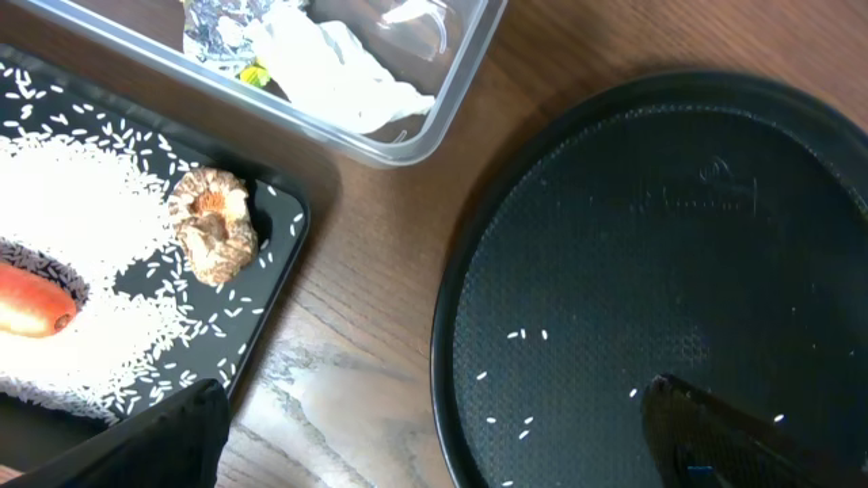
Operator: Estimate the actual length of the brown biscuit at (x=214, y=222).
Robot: I'd put the brown biscuit at (x=214, y=222) at 6.6 cm.
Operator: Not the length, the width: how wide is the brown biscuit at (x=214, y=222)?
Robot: Probably around 4.0 cm.
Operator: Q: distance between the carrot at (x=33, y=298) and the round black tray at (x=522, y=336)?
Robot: Estimated: 27.2 cm.
